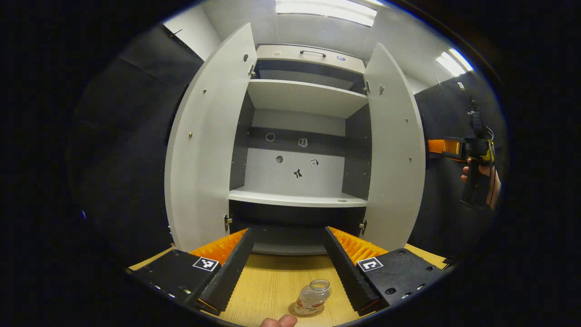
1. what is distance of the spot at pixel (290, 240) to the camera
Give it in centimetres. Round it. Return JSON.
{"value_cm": 50}
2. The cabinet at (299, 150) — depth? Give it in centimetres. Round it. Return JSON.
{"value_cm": 66}
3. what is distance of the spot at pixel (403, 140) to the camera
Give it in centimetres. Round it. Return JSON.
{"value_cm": 28}
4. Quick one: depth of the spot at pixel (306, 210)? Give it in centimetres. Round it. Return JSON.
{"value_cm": 66}
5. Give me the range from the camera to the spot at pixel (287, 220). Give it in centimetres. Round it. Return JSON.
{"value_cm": 65}
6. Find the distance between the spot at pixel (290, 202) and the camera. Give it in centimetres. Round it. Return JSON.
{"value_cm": 40}
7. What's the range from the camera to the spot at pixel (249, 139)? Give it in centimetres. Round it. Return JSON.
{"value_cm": 64}
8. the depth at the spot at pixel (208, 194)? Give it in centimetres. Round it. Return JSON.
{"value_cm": 26}
